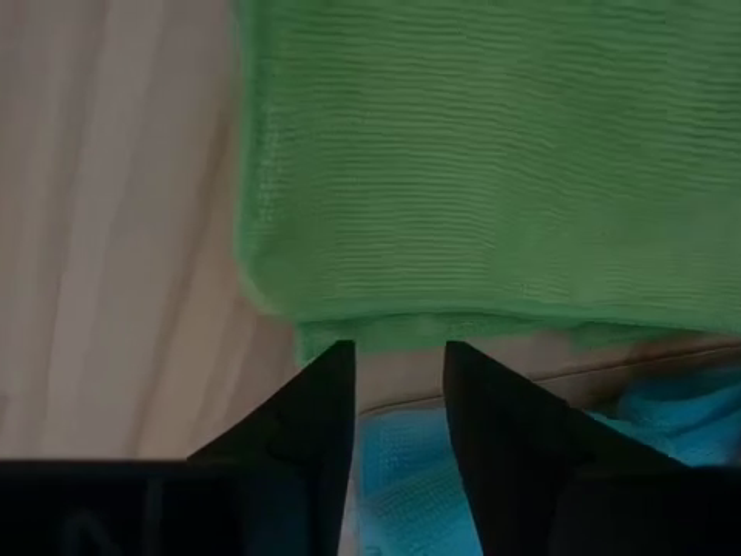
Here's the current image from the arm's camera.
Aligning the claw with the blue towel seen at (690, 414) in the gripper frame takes 99 millimeters right and 42 millimeters down.
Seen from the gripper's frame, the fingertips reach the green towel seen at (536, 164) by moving 38 millimeters right, 39 millimeters up and 44 millimeters forward.
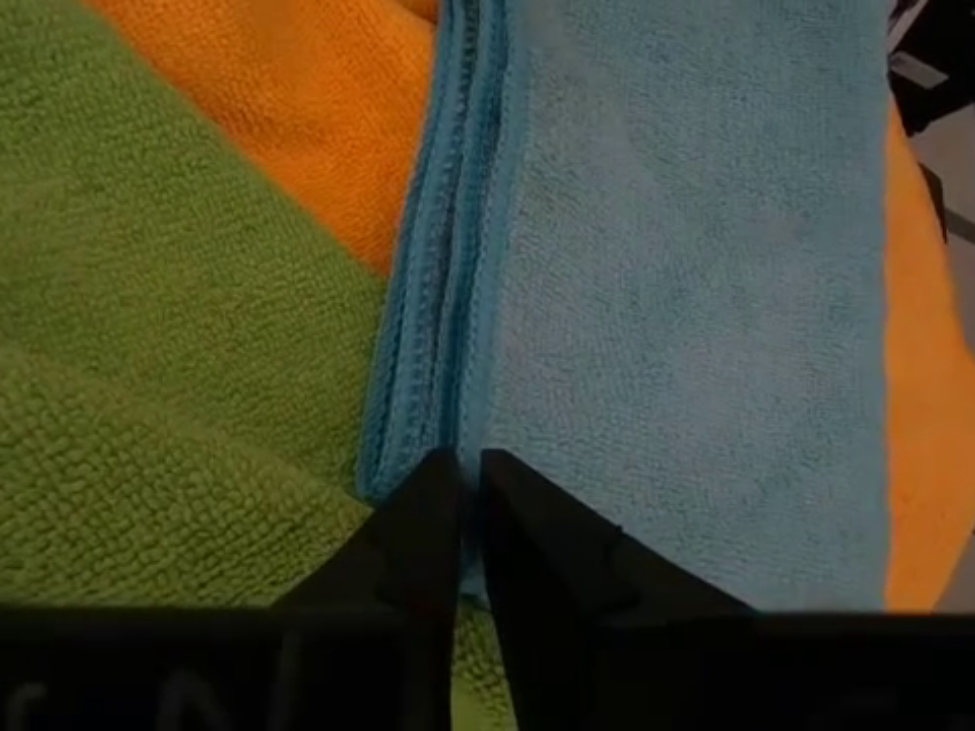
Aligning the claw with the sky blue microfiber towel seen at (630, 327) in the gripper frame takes 39 millimeters right and 13 millimeters up.
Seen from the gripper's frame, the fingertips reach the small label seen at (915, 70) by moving 286 millimeters right, 92 millimeters up and 332 millimeters forward.
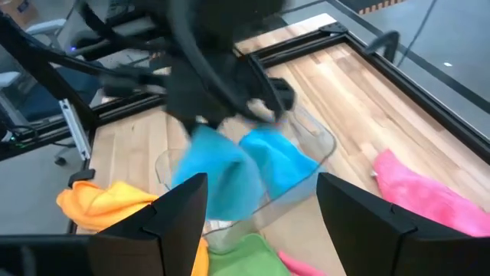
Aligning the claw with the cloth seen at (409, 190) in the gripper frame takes 248 millimeters right and 152 millimeters down.
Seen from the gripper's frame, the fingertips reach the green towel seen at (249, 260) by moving 2 millimeters left, 220 millimeters down and 166 millimeters forward.
